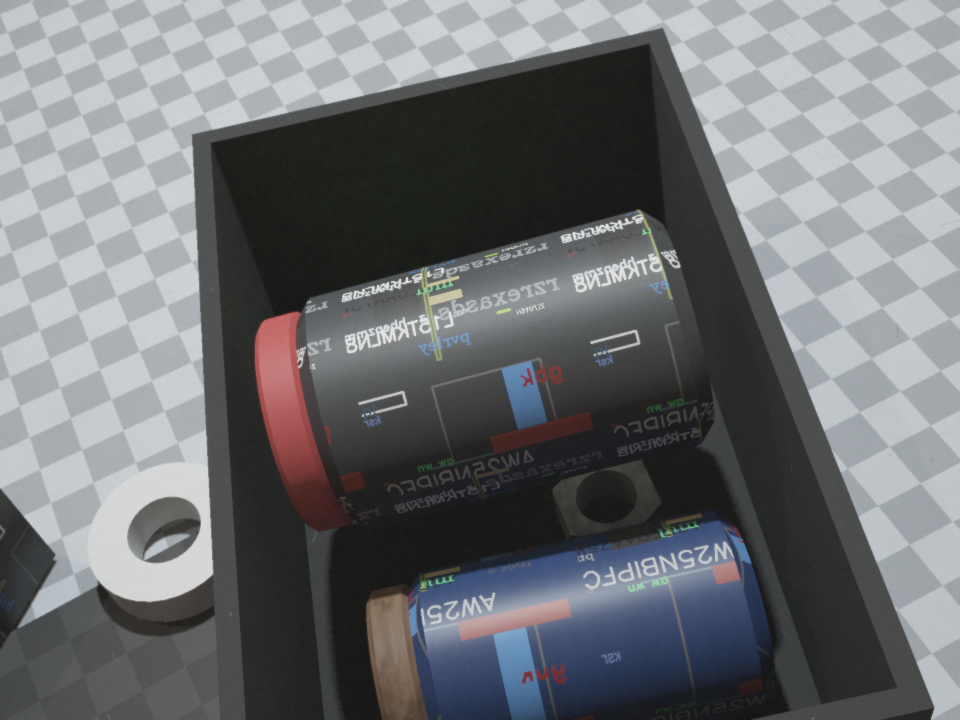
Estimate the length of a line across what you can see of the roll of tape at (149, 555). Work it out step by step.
Physical span ≈ 6.6 cm
Edge pixels: (145, 470), (153, 620)
Span in pixels = √((153 - 145)² + (620 - 470)²) = 150 px
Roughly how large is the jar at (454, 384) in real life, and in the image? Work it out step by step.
Physical span ≈ 14.6 cm
Edge pixels: (268, 434), (695, 320)
Span in pixels = √((695 - 268)² + (434 - 320)²) = 442 px
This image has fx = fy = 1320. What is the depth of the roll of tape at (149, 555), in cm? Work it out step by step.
Depth = focal length × physical span / span in pixels = 1320 × 6.6 / 150 = 58.1 cm
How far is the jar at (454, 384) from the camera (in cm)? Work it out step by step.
Depth = focal length × physical span / span in pixels = 1320 × 14.6 / 442 = 43.6 cm
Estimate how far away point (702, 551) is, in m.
0.452
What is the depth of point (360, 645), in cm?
52.9
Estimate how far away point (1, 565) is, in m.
0.544
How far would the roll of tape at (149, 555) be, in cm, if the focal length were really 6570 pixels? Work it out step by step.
Depth = focal length × physical span / span in pixels = 6570 × 6.6 / 150 = 289.1 cm
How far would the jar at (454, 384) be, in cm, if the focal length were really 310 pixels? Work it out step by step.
Depth = focal length × physical span / span in pixels = 310 × 14.6 / 442 = 10.2 cm
